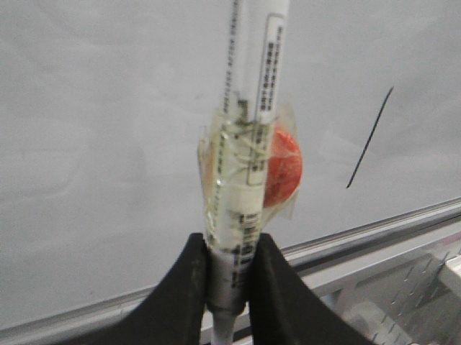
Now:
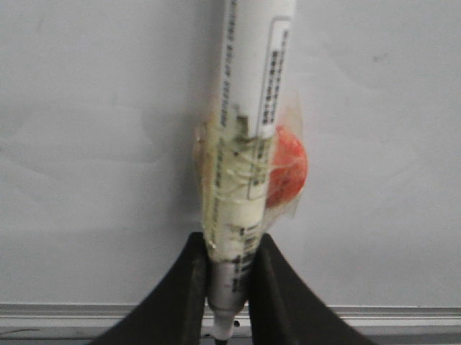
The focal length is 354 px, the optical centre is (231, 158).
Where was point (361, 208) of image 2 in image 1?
hidden
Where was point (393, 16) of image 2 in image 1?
[216, 53]
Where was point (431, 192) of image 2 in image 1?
hidden
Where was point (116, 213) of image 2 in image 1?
[39, 230]
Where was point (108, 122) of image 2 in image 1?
[24, 155]
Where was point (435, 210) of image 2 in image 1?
hidden
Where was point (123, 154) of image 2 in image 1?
[40, 178]
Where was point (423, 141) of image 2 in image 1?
hidden
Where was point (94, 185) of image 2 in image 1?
[17, 210]
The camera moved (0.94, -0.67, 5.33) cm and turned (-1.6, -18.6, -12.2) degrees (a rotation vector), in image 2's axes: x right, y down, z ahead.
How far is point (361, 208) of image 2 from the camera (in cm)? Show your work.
In image 1: hidden, so can't triangulate
Depth ≈ 15.2 cm
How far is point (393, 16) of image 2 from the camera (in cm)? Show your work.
In image 1: (216, 53)
Lens distortion: small
With the camera's turn undone = (216, 53) rotated by (1.6, 18.6, 12.2) degrees = (359, 48)
Disparity in x = 359 − 393 = -34 px
Pixels from centre = 359 − 231 = 128 px
Depth = (focal length × move right − pixels from centre × move ahead) ÷ disparity = (354 × 0.94 − 128 × 5.33) ÷ (-34) = (332.76 − 682.24) ÷ (-34) = -349.48 ÷ (-34) = 10.3 cm
